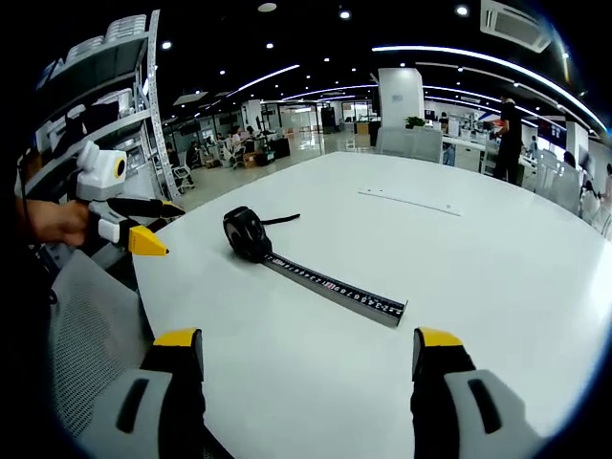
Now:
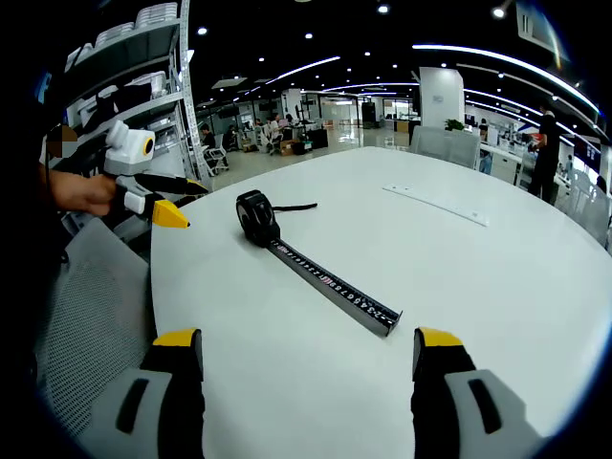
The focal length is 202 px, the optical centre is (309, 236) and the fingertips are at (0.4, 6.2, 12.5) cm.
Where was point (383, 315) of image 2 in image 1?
[390, 308]
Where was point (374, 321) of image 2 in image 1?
[383, 315]
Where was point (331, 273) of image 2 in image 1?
[332, 278]
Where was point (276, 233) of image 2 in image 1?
[268, 247]
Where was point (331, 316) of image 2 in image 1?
[336, 318]
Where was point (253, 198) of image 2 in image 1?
[243, 215]
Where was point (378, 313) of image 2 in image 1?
[385, 307]
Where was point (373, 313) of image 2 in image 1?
[381, 307]
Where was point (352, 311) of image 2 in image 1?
[360, 309]
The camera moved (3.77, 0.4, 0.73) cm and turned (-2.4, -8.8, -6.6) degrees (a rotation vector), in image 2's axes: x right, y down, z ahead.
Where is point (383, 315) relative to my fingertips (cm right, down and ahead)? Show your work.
Same point in image 1: (390, 308)
Lens distortion: small
Without the rotation = (390, 308) rotated by (2.4, 8.8, 6.6) degrees = (418, 315)
Disparity in x = 418 - 383 = 35 px
Pixels from centre = 418 - 309 = 109 px
Depth = (focal length · move right - pixels from centre · move ahead) / disparity = (202 · 3.77 - 109 · 0.73) / 35 = (761.54 - 79.57) / 35 = 681.97 / 35 = 19.5 cm
Right of the camera ≈ 7.9 cm
Down from the camera ≈ 8.5 cm
Offset = (right, down, depth) - fingertips = (7.9, 8.5, 19.5) - (0.4, 6.2, 12.5) = (7.5, 2.3, 7.0) cm
Between the fingers? no
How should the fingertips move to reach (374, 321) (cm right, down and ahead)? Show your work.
Same point in image 1: (383, 315)
Lens distortion: small
Without the rotation = (383, 315) rotated by (2.4, 8.8, 6.6) degrees = (409, 321)
Disparity in x = 409 - 374 = 35 px
Pixels from centre = 409 - 309 = 100 px
Depth = (focal length · move right - pixels from centre · move ahead) / disparity = (202 · 3.77 - 100 · 0.73) / 35 = (761.54 - 73) / 35 = 688.54 / 35 = 19.7 cm
Right of the camera ≈ 7.0 cm
Down from the camera ≈ 9.3 cm
Offset = (right, down, depth) - fingertips = (7.0, 9.3, 19.7) - (0.4, 6.2, 12.5) = (6.6, 3.1, 7.2) cm
Between the fingers? no
